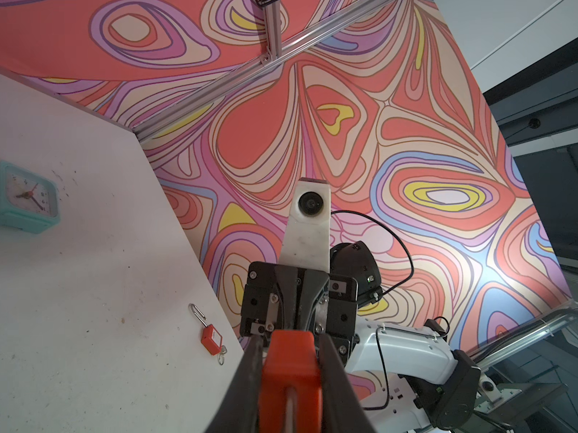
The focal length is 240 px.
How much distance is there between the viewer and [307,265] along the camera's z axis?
20.9 centimetres

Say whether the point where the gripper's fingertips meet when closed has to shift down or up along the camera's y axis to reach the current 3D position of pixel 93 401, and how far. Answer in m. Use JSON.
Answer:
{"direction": "down", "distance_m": 0.145}

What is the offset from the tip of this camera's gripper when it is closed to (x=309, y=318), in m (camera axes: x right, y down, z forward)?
(0.015, 0.013, 0.065)

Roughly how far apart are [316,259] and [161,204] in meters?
0.546

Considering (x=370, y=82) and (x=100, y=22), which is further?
(x=370, y=82)

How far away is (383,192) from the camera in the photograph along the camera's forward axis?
714 millimetres

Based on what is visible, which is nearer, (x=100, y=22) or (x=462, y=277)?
(x=100, y=22)

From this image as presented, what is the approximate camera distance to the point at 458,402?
1.168 ft

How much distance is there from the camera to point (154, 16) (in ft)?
1.435

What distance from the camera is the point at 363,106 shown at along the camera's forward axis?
710 millimetres

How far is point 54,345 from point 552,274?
114.1 cm

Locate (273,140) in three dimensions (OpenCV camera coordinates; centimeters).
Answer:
(-4.5, -21.3, 71.8)

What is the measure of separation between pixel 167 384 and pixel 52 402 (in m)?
0.167

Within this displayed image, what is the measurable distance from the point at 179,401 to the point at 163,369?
0.178 feet

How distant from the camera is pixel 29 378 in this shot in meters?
0.231

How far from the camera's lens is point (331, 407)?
6.2 cm

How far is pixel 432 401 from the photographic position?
1.208 ft

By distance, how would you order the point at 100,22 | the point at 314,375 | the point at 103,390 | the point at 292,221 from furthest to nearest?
the point at 100,22 → the point at 103,390 → the point at 292,221 → the point at 314,375

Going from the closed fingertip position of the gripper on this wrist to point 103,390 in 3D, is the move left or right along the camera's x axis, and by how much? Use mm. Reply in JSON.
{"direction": "left", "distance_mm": 219}

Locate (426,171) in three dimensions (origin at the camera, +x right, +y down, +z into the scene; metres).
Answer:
(0.403, -0.123, 0.710)

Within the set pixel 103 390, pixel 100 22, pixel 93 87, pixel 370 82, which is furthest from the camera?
pixel 370 82

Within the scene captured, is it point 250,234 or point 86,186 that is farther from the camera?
point 250,234

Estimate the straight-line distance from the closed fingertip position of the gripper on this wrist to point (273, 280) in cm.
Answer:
11.7

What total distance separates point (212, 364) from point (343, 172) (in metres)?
0.562

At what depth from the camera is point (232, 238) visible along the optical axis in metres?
0.734

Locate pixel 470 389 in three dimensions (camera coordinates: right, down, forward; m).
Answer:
(0.261, 0.233, 0.353)

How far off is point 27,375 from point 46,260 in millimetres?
119
